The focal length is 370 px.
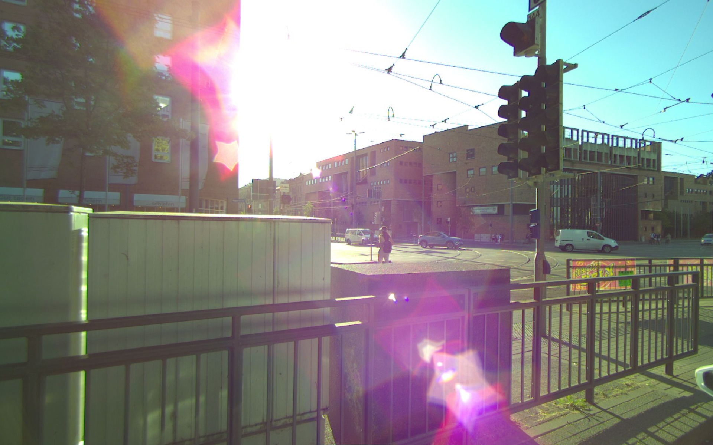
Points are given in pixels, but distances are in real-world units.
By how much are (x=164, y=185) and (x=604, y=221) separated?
70.9m

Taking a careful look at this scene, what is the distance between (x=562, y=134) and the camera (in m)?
4.44

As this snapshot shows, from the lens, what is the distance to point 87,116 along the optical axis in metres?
12.7

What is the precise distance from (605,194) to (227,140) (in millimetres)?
67061

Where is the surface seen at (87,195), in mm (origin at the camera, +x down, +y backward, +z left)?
(-1766, -22854, 16994)

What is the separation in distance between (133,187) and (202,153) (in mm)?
6290

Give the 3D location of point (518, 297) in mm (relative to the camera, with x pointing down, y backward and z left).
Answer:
(1619, -8468, -3701)

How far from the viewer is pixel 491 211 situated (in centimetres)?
7419

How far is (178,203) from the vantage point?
25402 mm

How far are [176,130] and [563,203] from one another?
6735cm

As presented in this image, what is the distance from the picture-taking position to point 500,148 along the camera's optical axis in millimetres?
5326

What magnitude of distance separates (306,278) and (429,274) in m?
4.28

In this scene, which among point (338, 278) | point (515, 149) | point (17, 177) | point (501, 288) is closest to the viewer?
point (515, 149)

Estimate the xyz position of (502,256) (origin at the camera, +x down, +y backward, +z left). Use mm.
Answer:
(1708, -20552, -8071)

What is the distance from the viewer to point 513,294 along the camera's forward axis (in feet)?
28.7

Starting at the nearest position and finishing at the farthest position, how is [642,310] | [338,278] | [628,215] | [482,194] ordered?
1. [642,310]
2. [338,278]
3. [482,194]
4. [628,215]

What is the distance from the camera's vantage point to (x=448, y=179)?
241 ft

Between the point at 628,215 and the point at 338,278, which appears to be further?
the point at 628,215

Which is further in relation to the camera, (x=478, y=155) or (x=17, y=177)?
(x=478, y=155)

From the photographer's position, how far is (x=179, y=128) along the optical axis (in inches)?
521

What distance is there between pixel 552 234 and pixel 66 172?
1405 inches

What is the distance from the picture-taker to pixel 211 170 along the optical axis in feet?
88.0
